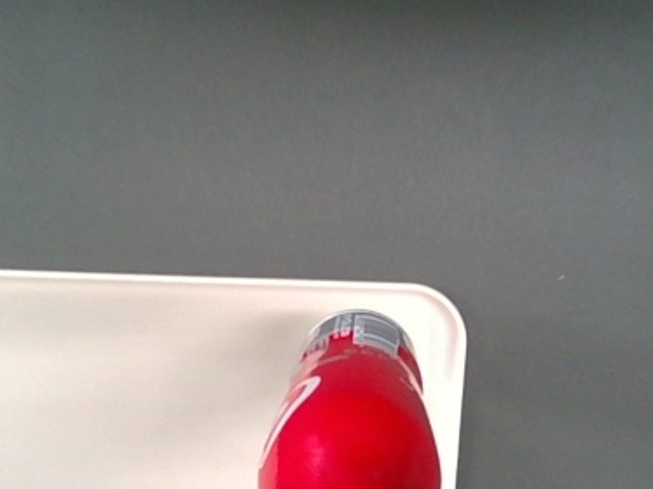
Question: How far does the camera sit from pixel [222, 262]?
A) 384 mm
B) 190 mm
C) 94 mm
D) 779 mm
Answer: A) 384 mm

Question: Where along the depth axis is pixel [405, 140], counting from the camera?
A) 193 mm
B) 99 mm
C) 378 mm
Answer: C) 378 mm

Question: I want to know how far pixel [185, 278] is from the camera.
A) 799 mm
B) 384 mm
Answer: B) 384 mm

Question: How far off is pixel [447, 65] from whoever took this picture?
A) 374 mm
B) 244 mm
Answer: A) 374 mm

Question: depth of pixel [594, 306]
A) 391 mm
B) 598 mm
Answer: A) 391 mm

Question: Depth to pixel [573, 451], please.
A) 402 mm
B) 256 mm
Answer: A) 402 mm

